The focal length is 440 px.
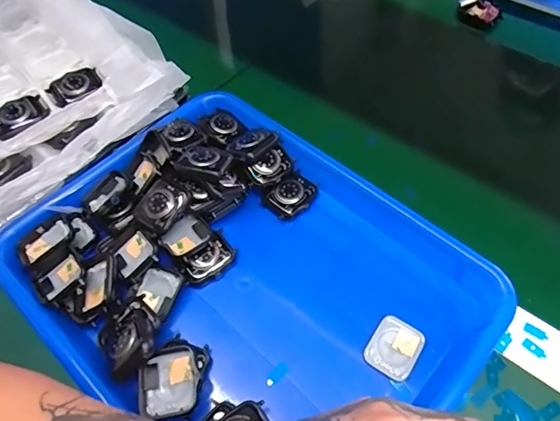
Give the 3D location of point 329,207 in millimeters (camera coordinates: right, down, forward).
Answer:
(43, -2, 380)

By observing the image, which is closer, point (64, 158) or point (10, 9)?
point (64, 158)

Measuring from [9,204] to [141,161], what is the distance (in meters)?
0.105

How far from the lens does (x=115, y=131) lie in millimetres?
396

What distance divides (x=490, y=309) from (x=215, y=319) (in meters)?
0.200

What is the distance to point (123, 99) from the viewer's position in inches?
15.93

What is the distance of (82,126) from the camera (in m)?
0.391

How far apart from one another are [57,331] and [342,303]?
20.9 cm

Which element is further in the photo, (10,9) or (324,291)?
(10,9)

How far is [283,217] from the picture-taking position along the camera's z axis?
37.6cm

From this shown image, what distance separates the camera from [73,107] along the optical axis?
0.393 meters

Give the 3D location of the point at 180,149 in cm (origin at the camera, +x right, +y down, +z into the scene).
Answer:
(-8.5, -5.3, 38.3)

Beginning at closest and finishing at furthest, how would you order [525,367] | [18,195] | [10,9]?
[525,367], [18,195], [10,9]

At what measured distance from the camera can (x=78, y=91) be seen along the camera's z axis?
0.406 meters

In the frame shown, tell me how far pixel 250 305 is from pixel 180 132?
16.5 cm

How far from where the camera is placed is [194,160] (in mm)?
365

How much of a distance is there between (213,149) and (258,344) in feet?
0.542

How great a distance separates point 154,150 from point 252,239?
0.120 metres

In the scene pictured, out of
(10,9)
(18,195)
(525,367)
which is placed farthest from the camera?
(10,9)

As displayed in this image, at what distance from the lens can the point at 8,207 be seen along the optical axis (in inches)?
13.99

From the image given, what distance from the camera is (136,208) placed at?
1.181ft

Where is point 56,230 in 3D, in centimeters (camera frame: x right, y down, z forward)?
(-18.2, 1.6, 37.1)

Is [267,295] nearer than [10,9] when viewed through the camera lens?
Yes
